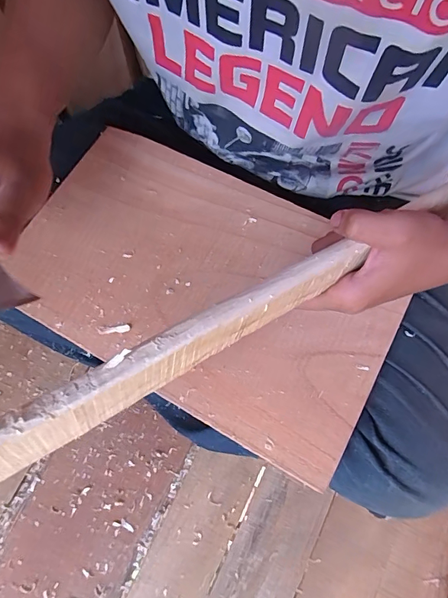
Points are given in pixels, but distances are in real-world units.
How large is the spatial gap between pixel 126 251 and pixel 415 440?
28.1 cm

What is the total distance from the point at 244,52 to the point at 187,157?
0.382ft

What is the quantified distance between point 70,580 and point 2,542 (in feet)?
0.317

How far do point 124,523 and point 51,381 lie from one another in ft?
0.666

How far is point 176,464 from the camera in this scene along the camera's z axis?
0.529 metres

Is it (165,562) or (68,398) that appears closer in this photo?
(68,398)

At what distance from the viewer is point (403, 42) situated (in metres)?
0.240

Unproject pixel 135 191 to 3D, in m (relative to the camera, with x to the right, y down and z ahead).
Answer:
(-0.084, -0.100, 0.388)

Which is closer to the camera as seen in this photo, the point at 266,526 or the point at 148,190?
the point at 148,190

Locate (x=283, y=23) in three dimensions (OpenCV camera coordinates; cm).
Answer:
(3.8, -17.8, 27.0)

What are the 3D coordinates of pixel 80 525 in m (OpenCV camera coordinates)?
(-0.178, 0.281, 0.508)

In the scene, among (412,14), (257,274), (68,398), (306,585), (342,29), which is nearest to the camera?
(68,398)

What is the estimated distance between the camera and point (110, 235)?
0.372m

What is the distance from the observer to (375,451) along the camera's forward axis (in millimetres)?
323

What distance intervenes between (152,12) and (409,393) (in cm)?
36.0

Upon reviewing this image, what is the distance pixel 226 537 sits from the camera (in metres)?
0.504

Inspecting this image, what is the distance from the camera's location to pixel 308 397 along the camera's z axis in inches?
12.55

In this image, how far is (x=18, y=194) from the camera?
25.6 centimetres

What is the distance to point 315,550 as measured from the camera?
50.4cm

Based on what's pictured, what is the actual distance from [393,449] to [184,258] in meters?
0.228

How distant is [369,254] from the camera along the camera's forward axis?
0.280 m

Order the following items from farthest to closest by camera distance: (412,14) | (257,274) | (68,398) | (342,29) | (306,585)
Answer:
(306,585) → (257,274) → (342,29) → (412,14) → (68,398)

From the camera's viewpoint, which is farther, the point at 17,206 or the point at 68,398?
the point at 17,206
